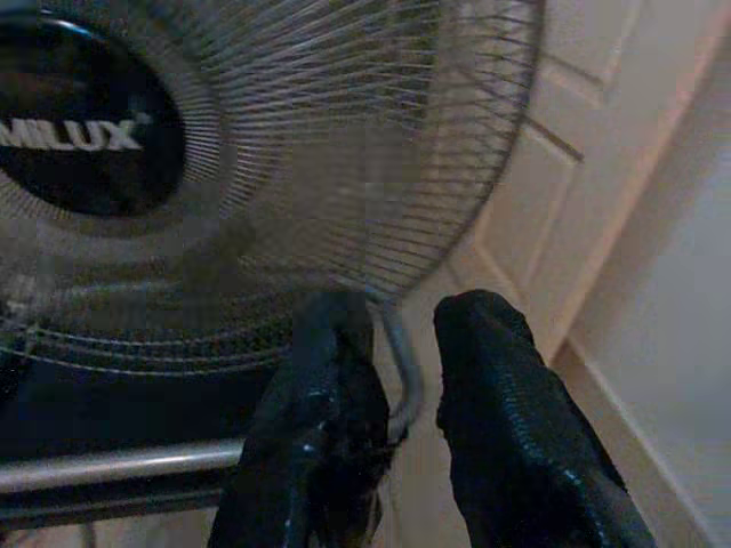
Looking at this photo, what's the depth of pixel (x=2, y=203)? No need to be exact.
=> The camera is 0.20 metres from pixel (x=2, y=203).
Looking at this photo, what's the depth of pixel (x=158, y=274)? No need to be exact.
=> Its depth is about 0.25 metres.
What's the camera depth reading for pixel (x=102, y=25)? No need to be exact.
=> I'd estimate 0.16 metres.
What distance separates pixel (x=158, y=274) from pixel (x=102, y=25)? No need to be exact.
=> Straight line: 0.13 metres.
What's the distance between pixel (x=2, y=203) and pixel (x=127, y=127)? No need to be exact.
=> It's about 0.08 metres.
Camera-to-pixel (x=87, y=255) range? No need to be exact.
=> Roughly 0.23 metres from the viewpoint.
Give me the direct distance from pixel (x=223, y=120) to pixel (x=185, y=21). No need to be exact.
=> I'd say 0.04 metres.
